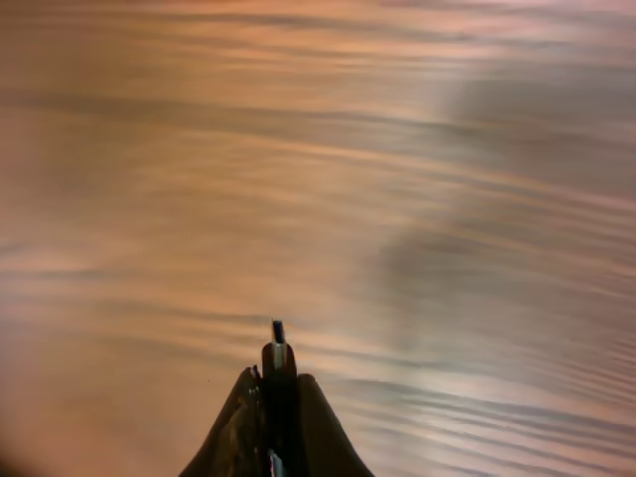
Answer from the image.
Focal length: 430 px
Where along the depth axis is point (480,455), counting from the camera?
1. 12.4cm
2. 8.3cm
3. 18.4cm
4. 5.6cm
3. 18.4cm

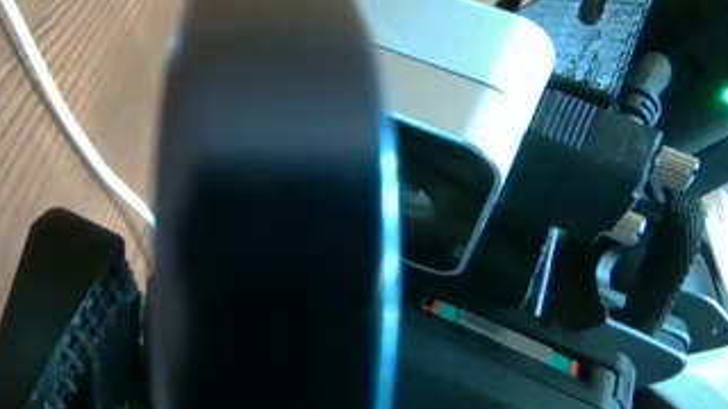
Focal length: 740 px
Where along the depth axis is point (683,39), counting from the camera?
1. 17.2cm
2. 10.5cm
1. 17.2cm

